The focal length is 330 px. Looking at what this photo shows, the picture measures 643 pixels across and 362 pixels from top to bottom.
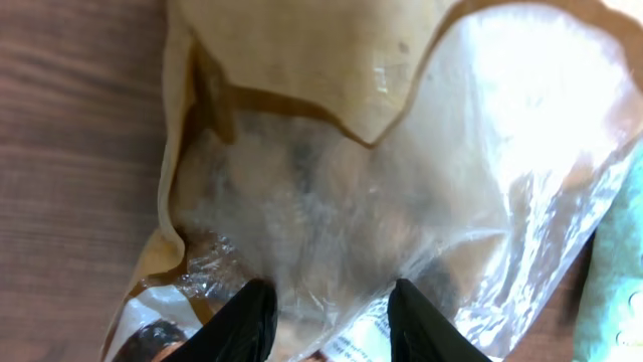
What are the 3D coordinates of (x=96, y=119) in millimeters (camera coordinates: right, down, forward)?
(-67, -19, 96)

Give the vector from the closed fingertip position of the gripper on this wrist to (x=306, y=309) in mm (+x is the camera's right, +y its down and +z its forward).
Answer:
(-4, 7, 10)

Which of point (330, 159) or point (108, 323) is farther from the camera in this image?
point (108, 323)

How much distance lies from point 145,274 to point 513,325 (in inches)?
6.00

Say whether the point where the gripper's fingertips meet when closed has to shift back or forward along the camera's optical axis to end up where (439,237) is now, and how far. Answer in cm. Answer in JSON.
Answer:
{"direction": "forward", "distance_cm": 2.0}

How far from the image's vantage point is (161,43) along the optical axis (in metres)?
0.090

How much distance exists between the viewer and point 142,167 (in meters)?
0.103

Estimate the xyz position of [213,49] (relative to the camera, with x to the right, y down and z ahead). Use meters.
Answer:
(-0.030, -0.037, 0.090)

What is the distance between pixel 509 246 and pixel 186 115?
127 mm

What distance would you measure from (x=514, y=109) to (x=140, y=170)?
0.405ft

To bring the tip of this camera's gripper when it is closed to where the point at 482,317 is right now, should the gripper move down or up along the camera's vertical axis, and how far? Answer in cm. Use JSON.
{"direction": "down", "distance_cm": 2.3}

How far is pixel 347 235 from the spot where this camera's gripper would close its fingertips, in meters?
0.022

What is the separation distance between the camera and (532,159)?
117 mm

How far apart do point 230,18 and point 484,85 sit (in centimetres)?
7.9

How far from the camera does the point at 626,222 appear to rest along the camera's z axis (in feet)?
0.404

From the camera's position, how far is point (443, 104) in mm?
102

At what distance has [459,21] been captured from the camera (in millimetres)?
94

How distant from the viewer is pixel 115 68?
0.091 meters

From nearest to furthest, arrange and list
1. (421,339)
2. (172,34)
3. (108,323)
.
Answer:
(421,339), (172,34), (108,323)

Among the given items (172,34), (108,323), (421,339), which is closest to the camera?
(421,339)

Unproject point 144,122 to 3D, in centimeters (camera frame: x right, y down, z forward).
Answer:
(-5.4, -1.8, 9.7)

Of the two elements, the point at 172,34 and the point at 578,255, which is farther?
the point at 578,255

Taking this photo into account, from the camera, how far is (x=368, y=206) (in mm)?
108

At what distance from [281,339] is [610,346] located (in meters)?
0.132

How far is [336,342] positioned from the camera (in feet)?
0.389

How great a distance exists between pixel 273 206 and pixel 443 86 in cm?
6.5

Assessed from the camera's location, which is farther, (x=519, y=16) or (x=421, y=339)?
(x=519, y=16)
